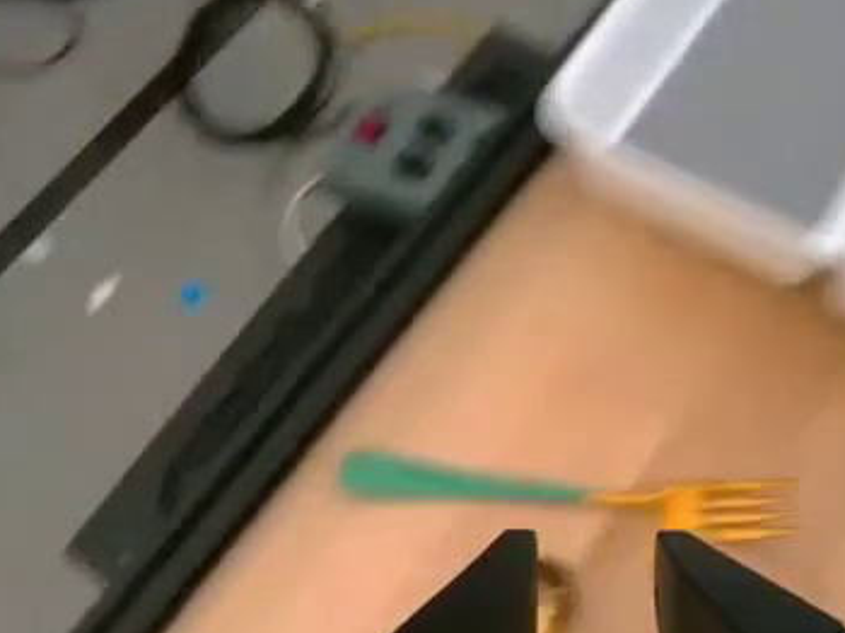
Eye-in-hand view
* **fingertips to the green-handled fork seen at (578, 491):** 183mm.
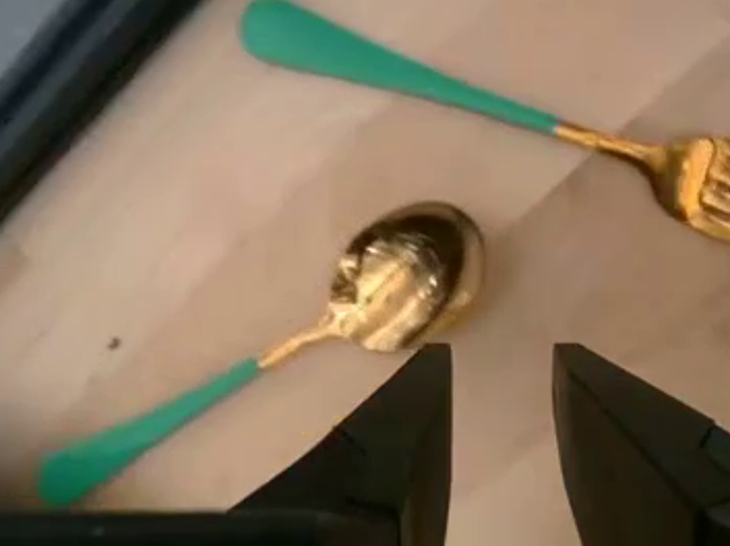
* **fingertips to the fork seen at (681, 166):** 79mm.
